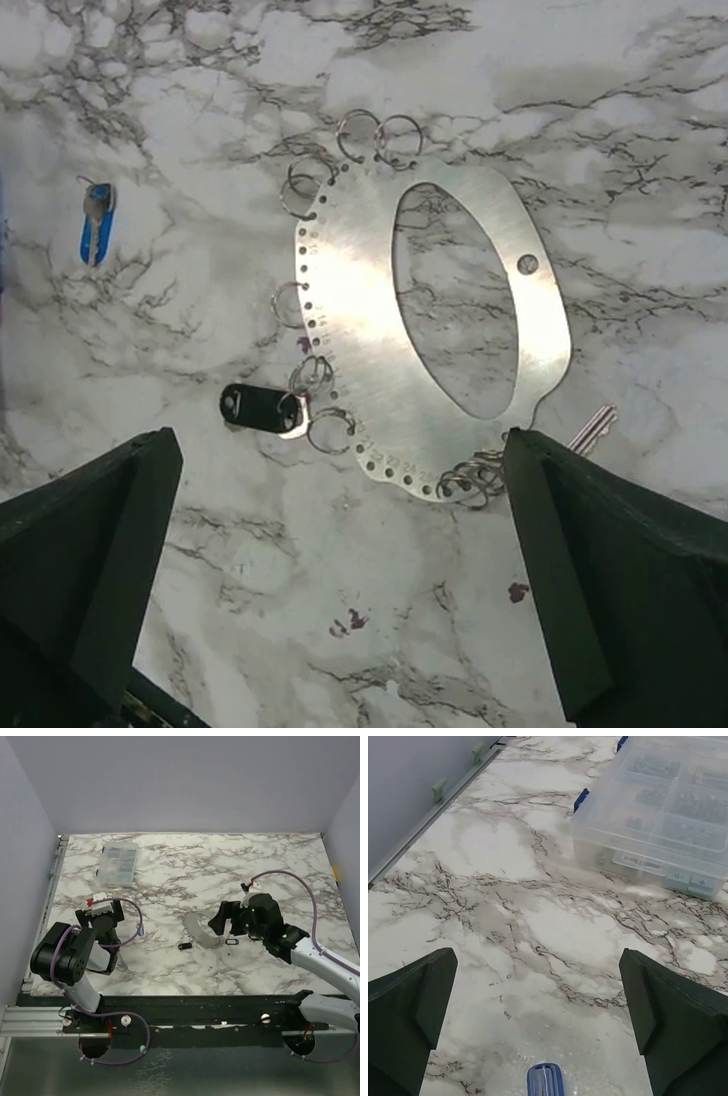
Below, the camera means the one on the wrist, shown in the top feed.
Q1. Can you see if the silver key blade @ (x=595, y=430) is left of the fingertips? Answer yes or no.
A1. No

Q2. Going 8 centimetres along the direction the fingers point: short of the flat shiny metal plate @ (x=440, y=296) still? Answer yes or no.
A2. Yes

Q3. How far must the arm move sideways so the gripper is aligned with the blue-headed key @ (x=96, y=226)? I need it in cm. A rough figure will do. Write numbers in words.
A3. Left sixteen centimetres

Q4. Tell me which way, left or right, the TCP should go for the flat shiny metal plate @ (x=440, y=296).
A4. Right

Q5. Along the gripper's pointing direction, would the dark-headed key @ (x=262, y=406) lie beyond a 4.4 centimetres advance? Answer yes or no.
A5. Yes

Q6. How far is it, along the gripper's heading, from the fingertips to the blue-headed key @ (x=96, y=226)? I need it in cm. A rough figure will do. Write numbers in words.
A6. Twenty-three centimetres

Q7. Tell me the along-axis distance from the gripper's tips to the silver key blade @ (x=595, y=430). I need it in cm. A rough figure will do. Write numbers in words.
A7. Five centimetres

